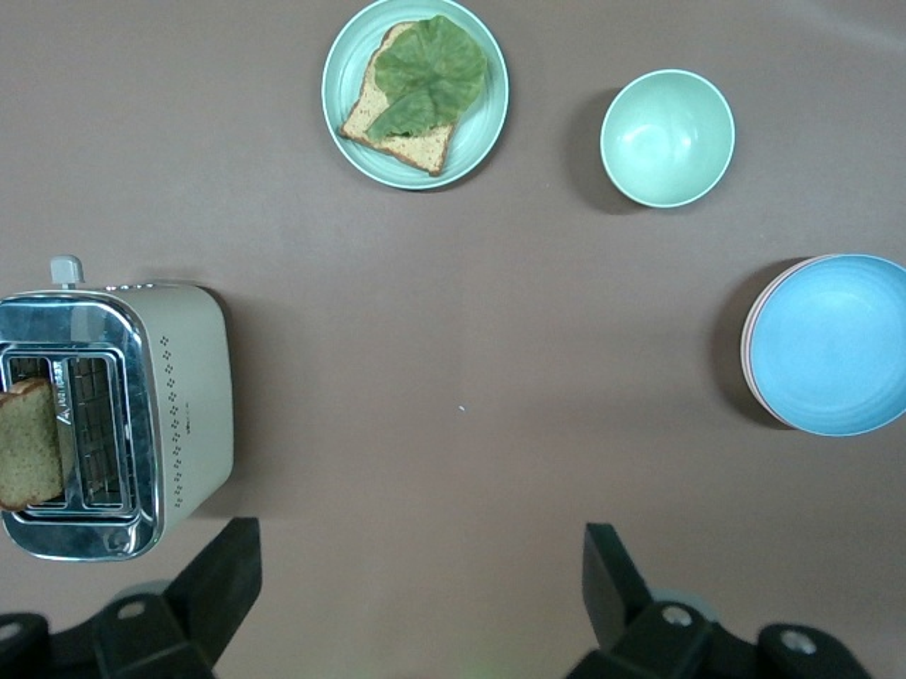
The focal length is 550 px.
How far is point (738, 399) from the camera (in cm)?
63.9
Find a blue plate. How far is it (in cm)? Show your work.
Location: (479, 128)
Edges: (322, 94), (507, 94)
Size in pixels = 507 - 322 = 185 px
Physical size ≈ 19.8 cm
Distance = focal length * physical size / size in pixels = 550 * 19.8 / 185 = 58.9 cm
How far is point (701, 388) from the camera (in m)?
0.638
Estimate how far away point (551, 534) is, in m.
0.670
